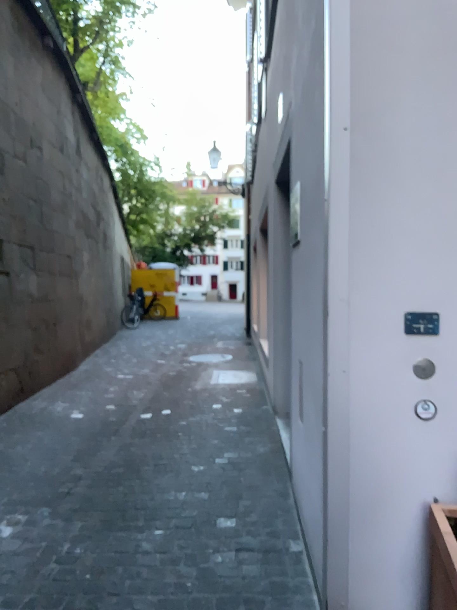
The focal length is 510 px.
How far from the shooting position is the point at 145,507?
2.84 meters

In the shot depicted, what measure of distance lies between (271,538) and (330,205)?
1.63 metres

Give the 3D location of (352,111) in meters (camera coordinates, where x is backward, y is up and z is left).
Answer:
(-1.76, 0.64, -0.43)

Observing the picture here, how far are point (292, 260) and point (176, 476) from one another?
1612 millimetres

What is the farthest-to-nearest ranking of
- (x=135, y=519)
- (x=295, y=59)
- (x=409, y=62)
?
(x=135, y=519) > (x=295, y=59) > (x=409, y=62)

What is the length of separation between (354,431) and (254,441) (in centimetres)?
216

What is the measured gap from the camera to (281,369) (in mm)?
3959

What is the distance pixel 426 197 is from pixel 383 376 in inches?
24.5

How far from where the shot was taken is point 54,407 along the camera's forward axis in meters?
4.79

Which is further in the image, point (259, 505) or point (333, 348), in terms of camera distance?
point (259, 505)

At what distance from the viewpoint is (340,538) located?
70.5 inches

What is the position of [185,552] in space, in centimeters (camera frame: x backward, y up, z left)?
(-235, -117, 19)

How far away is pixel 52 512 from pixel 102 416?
66.0 inches

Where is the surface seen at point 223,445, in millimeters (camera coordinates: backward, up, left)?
(-3752, -1076, 28)

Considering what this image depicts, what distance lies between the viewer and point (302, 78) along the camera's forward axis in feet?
7.32

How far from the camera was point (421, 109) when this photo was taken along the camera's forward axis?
1719 mm

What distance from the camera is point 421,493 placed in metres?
1.75

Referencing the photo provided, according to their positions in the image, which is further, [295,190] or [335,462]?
[295,190]

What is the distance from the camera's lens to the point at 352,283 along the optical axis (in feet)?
5.84

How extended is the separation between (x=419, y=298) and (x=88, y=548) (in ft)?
6.29

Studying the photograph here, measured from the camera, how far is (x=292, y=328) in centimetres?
259

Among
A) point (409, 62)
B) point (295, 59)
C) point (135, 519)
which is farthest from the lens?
point (135, 519)

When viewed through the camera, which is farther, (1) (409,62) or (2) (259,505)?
(2) (259,505)
